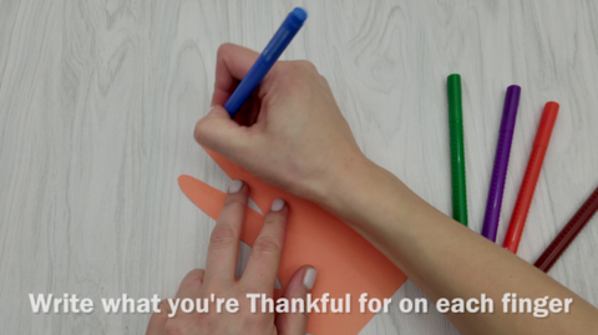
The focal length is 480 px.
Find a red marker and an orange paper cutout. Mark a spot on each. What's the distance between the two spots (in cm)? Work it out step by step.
Red marker: pixel (531, 177), depth: about 40.1 cm
Orange paper cutout: pixel (310, 247), depth: about 38.5 cm
Gap in the image plane: about 19.3 cm
Depth gap = 40.1 - 38.5 = 1.6 cm
Total distance = sqrt(gap in the image plane^2 + depth gap^2) = sqrt(19.3^2 + 1.6^2) = 19.4 cm
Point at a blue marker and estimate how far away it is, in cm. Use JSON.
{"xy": [265, 60], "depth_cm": 32.3}
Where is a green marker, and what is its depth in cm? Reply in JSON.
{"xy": [457, 150], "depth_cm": 40.7}
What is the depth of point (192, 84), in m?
0.429
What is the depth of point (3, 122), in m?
0.418
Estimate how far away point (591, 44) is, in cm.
45.7
